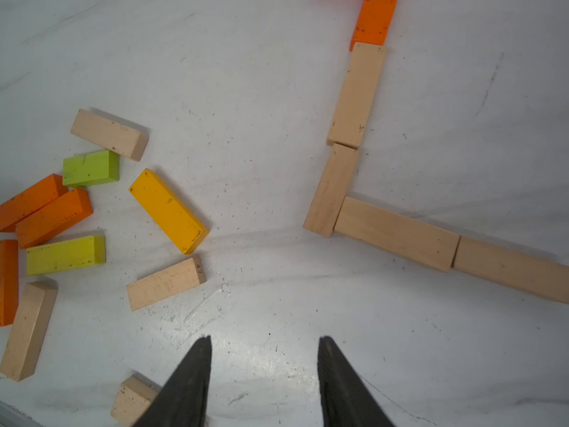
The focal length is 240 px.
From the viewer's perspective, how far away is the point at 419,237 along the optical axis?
201mm

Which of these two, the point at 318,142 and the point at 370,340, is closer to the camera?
the point at 370,340

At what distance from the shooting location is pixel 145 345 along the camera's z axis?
223 mm

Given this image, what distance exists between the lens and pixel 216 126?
24.9 cm

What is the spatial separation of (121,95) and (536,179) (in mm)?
413

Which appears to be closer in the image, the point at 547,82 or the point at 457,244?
the point at 457,244

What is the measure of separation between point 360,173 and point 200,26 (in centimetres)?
23.9

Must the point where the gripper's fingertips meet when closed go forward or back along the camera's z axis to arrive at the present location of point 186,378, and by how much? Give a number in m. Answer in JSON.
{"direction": "back", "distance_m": 0.026}

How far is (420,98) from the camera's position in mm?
231

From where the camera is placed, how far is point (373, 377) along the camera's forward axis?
202mm

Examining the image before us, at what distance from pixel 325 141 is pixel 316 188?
4.4 cm

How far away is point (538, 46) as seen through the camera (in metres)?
0.227

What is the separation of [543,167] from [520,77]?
0.248 ft

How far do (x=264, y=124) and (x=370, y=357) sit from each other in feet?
0.720

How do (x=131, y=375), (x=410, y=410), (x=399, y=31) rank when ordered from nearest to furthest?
(x=410, y=410) → (x=131, y=375) → (x=399, y=31)

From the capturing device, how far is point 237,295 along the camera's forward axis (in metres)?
0.222

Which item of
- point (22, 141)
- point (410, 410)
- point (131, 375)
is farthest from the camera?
point (22, 141)

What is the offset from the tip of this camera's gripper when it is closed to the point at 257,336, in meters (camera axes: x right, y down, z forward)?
(-0.018, 0.053, 0.120)

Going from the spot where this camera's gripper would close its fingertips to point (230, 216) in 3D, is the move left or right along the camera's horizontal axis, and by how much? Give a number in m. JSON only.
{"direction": "left", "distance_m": 0.046}

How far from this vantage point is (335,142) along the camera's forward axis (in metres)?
0.219

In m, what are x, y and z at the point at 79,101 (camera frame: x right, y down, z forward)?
(-0.252, -0.128, 0.272)

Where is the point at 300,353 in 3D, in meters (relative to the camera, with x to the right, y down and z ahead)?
(0.013, 0.113, 0.210)

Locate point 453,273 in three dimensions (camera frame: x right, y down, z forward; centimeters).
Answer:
(13.7, 4.6, 20.9)

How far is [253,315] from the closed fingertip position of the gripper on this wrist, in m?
0.130

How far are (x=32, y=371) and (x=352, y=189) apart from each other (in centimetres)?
37.2

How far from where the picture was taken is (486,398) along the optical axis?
0.194 metres
